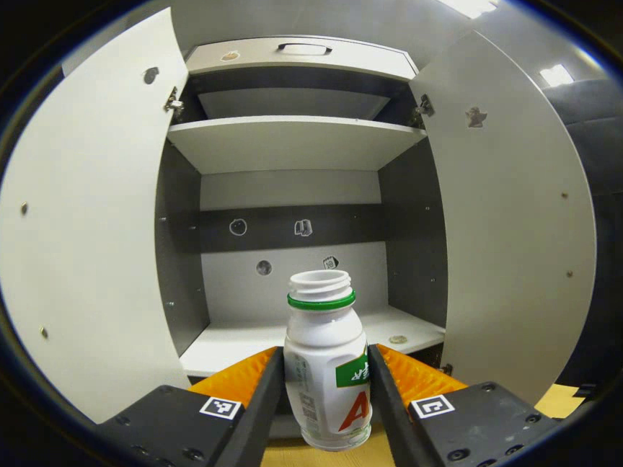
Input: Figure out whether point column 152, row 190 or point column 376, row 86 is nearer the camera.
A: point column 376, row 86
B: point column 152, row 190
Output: B
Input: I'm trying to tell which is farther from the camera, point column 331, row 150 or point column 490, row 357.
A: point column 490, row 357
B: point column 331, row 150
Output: B
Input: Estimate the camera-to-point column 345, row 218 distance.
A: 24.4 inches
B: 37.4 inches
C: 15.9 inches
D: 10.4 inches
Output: A
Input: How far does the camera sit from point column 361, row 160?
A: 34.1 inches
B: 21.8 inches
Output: B
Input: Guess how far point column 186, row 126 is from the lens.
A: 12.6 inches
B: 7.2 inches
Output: A
